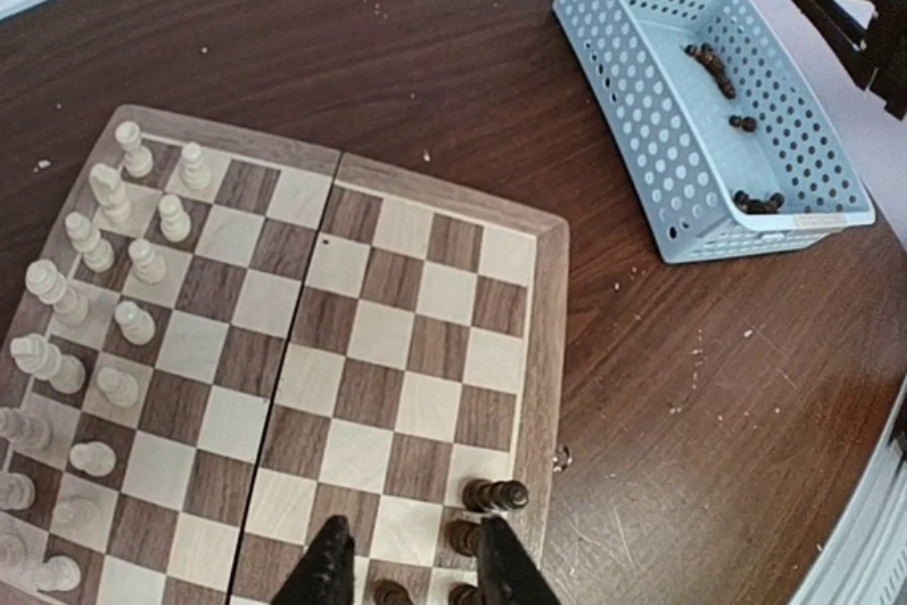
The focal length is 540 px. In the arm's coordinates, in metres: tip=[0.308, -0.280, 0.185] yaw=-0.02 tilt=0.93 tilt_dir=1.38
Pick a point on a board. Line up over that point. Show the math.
Board: at (354, 357)
Going straight down, the gripper lands at: (343, 527)
Offset right in the image ≈ -0.001 m
Offset up in the image ≈ 0.082 m
Image right, in the arm's axes = (cos(yaw), sin(yaw)) = (cos(-0.02), sin(-0.02)) = (1.000, -0.020)
Image up, in the arm's axes = (-sin(yaw), cos(yaw)) = (0.020, 1.000)
Move = offset right × image right + offset up × image up = -0.001 × (1.000, -0.020) + 0.082 × (0.020, 1.000) = (0.001, 0.082) m
Goal = tip + move = (0.308, -0.280) + (0.001, 0.082) = (0.309, -0.198) m
Distance to move = √(0.001² + 0.082²) = 0.082 m
Lined up to begin with (within 0.02 m)? 0.082 ≥ 0.02, so no
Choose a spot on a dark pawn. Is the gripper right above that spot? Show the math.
Dark pawn: at (392, 597)
Going straight down, the gripper lands at: (343, 527)
Offset right in the image ≈ 0.020 m
Offset up in the image ≈ -0.031 m
Image right, in the arm's axes = (cos(yaw), sin(yaw)) = (cos(-0.02), sin(-0.02)) = (1.000, -0.020)
Image up, in the arm's axes = (-sin(yaw), cos(yaw)) = (0.020, 1.000)
Move = offset right × image right + offset up × image up = 0.020 × (1.000, -0.020) + (-0.031) × (0.020, 1.000) = (0.019, -0.031) m
Goal = tip + move = (0.308, -0.280) + (0.019, -0.031) = (0.327, -0.311) m
Distance to move = √(0.019² + (-0.031)²) = 0.036 m
Lined up (within 0.02 m)? 0.036 ≥ 0.02, so no
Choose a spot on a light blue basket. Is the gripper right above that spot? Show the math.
Light blue basket: at (629, 24)
Going straight down, the gripper lands at: (343, 527)
Offset right in the image ≈ 0.177 m
Offset up in the image ≈ 0.319 m
Image right, in the arm's axes = (cos(yaw), sin(yaw)) = (cos(-0.02), sin(-0.02)) = (1.000, -0.020)
Image up, in the arm's axes = (-sin(yaw), cos(yaw)) = (0.020, 1.000)
Move = offset right × image right + offset up × image up = 0.177 × (1.000, -0.020) + 0.319 × (0.020, 1.000) = (0.183, 0.315) m
Goal = tip + move = (0.308, -0.280) + (0.183, 0.315) = (0.491, 0.035) m
Distance to move = √(0.183² + 0.315²) = 0.364 m
Lined up (within 0.02 m)? 0.364 ≥ 0.02, so no
